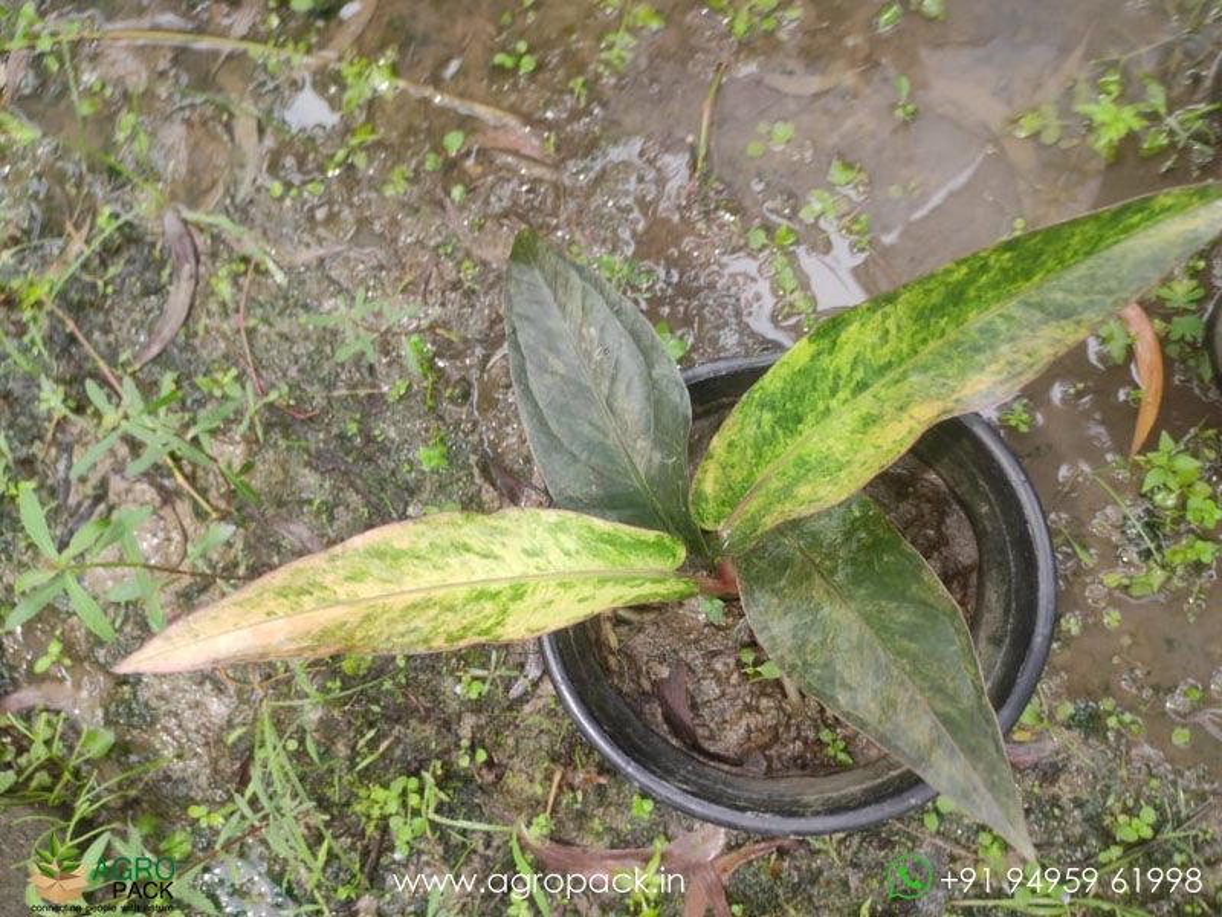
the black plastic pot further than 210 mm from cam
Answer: Yes
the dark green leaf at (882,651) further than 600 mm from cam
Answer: No
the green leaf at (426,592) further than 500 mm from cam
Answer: No
